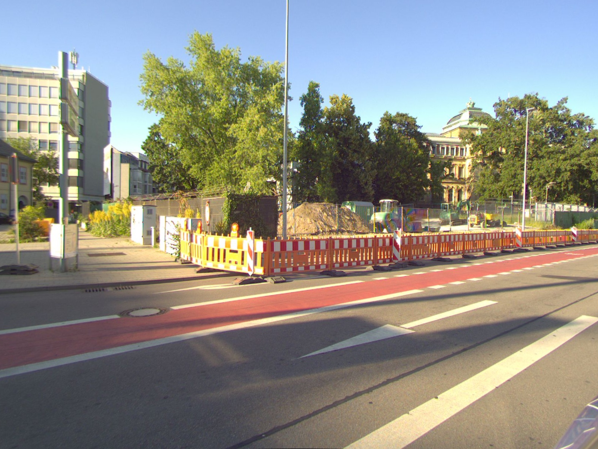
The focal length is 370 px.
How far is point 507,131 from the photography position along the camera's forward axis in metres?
63.8

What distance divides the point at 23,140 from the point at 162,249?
61141mm

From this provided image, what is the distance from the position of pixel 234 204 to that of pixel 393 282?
27.5 feet

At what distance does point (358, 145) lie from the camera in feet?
168

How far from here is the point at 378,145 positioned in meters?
55.5

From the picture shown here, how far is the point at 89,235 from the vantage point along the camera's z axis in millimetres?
22842

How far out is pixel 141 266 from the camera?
11074mm

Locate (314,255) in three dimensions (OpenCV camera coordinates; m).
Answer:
(0.60, 1.18, 14.75)

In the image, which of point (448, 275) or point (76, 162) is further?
point (76, 162)

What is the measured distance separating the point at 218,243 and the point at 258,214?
6.03m

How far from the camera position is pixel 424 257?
15.7 m

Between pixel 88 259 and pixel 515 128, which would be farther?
pixel 515 128

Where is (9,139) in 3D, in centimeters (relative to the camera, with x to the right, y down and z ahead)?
(-4555, -1288, 5844)

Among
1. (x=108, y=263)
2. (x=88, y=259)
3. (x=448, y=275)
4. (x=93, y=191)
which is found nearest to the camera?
(x=448, y=275)

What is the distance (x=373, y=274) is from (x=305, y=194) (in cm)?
3774

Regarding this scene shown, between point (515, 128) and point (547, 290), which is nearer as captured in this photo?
point (547, 290)

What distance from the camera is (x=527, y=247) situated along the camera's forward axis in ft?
66.4

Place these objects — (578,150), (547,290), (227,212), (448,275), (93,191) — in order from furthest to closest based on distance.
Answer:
(93,191)
(578,150)
(227,212)
(448,275)
(547,290)

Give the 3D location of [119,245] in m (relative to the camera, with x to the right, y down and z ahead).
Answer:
(-8.10, 0.89, 16.79)

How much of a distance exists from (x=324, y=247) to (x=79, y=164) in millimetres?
79795

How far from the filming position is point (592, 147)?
59.3m

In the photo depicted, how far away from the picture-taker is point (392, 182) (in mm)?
51945

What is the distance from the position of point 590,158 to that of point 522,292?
214 feet
